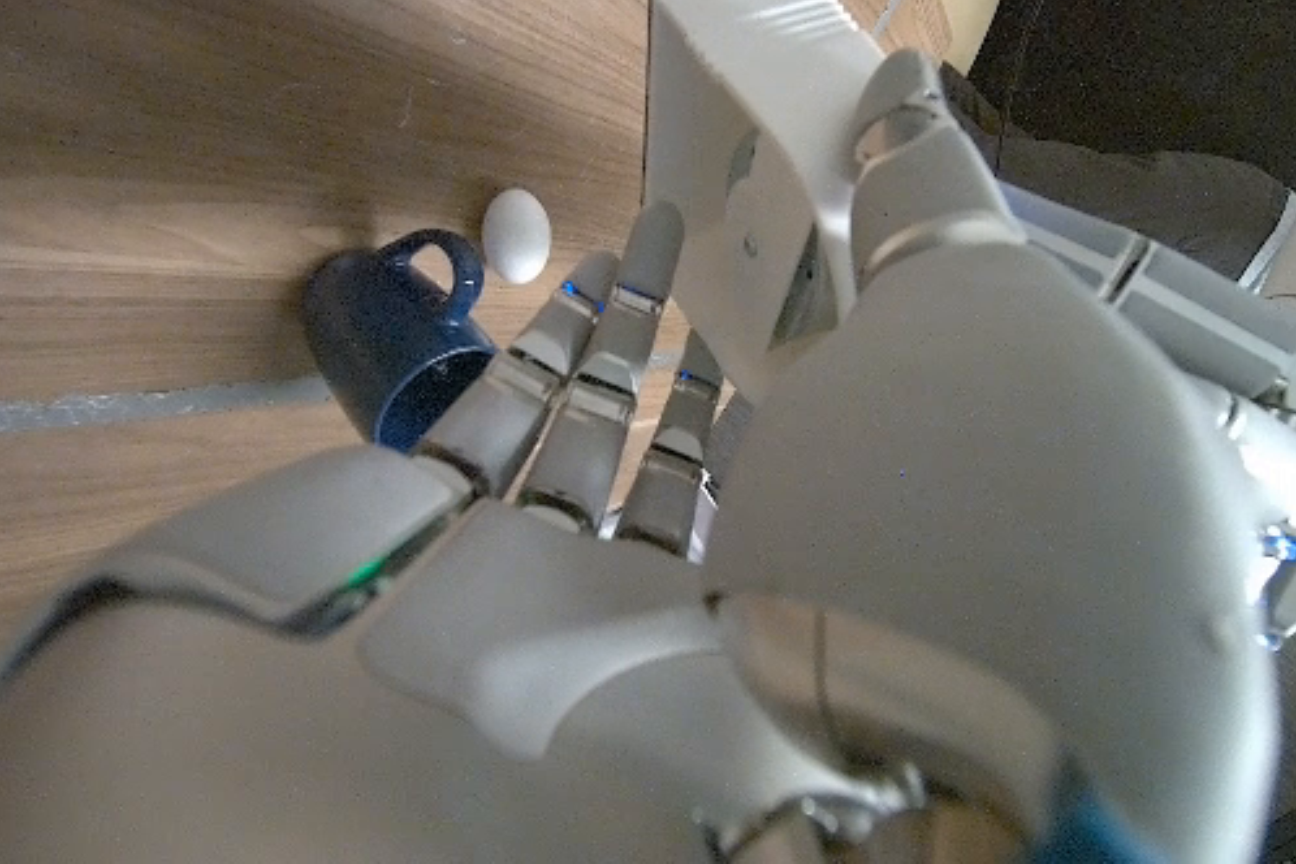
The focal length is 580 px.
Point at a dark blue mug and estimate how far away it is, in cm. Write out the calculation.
Location: (402, 347)
Edges: (321, 366), (471, 322)
Size in the image = √((471 - 321)² + (366 - 322)²) = 156 px
True size ≈ 8.1 cm
Depth = focal length × true size / size in the image = 580 × 8.1 / 156 = 30.1 cm
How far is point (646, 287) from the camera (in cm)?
14.9
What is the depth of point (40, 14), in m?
0.202
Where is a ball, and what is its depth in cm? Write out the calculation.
Location: (516, 217)
Edges: (482, 235), (550, 235)
Size in the image = 550 - 482 = 68 px
True size ≈ 4.3 cm
Depth = focal length × true size / size in the image = 580 × 4.3 / 68 = 36.7 cm
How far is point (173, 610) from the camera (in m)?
0.053
